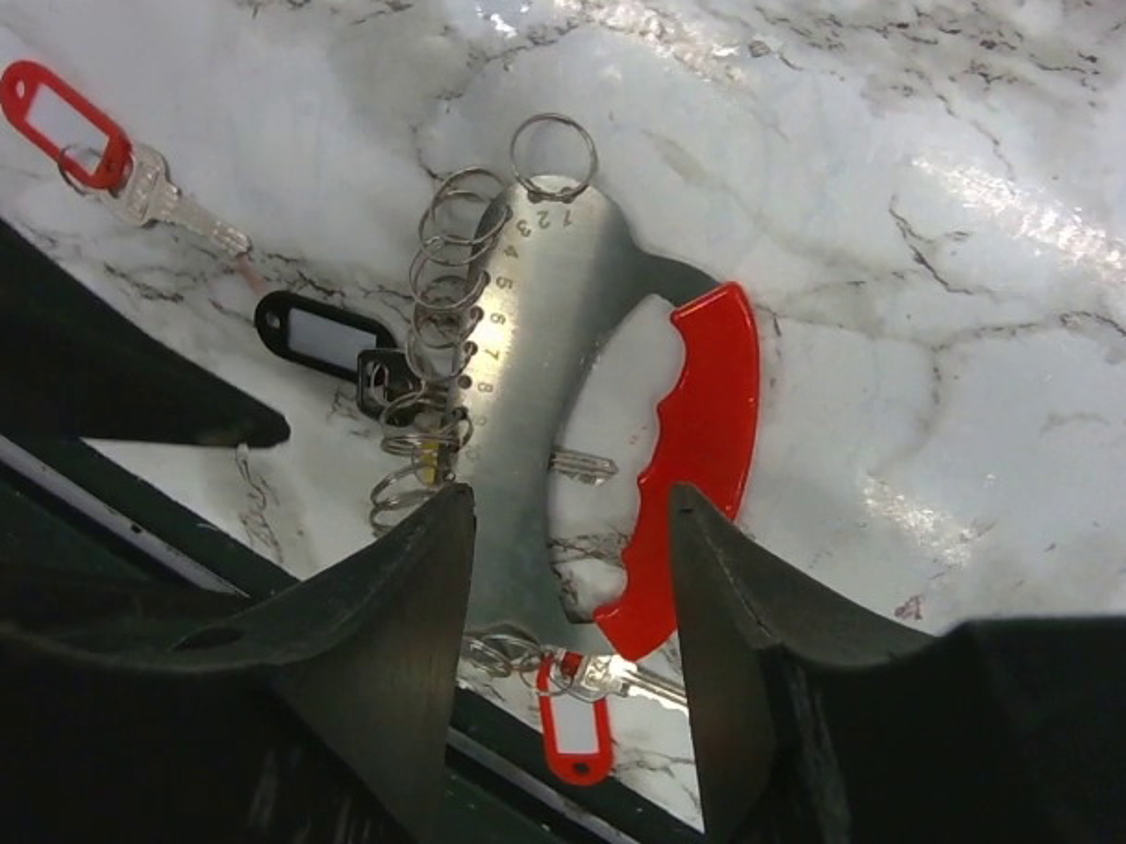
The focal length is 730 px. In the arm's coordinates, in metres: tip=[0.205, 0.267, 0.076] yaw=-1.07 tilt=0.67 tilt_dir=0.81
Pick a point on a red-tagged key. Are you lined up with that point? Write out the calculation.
Red-tagged key: pixel (43, 108)
Going straight down, the gripper lands at: (628, 421)
Error right in the picture ≈ -0.185 m
Error up in the picture ≈ 0.092 m
Picture right, in the arm's axes = (cos(yaw), sin(yaw)) = (cos(-1.07), sin(-1.07)) = (0.480, -0.877)
Picture up, in the arm's axes = (-sin(yaw), cos(yaw)) = (0.877, 0.480)
Move = error right × picture right + error up × picture up = -0.185 × (0.480, -0.877) + 0.092 × (0.877, 0.480) = (-0.008, 0.206) m
Goal = tip + move = (0.205, 0.267) + (-0.008, 0.206) = (0.197, 0.473) m
Length of the move = √((-0.008)² + 0.206²) = 0.206 m
Lined up (within 0.02 m)? 0.206 ≥ 0.02, so no
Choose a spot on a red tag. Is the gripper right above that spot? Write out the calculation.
Red tag: pixel (578, 743)
Going straight down, the gripper lands at: (628, 421)
Error right in the picture ≈ -0.018 m
Error up in the picture ≈ -0.114 m
Picture right, in the arm's axes = (cos(yaw), sin(yaw)) = (cos(-1.07), sin(-1.07)) = (0.480, -0.877)
Picture up, in the arm's axes = (-sin(yaw), cos(yaw)) = (0.877, 0.480)
Move = error right × picture right + error up × picture up = -0.018 × (0.480, -0.877) + (-0.114) × (0.877, 0.480) = (-0.109, -0.039) m
Goal = tip + move = (0.205, 0.267) + (-0.109, -0.039) = (0.096, 0.228) m
Length of the move = √((-0.109)² + (-0.039)²) = 0.116 m
Lined up (within 0.02 m)? 0.116 ≥ 0.02, so no
